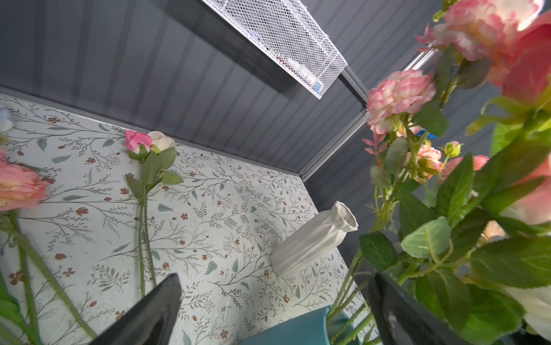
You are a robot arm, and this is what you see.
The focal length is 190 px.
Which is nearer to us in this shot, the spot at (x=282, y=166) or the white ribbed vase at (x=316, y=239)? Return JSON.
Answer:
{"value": "white ribbed vase at (x=316, y=239)"}
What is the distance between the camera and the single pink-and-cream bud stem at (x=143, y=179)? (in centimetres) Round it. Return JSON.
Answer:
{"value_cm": 41}
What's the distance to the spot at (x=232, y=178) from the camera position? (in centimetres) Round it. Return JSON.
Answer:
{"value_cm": 65}
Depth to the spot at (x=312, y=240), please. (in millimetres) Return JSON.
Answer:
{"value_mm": 446}
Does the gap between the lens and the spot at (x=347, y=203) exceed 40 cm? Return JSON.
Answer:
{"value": true}
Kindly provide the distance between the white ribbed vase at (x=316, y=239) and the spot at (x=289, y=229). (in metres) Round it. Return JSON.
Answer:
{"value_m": 0.24}
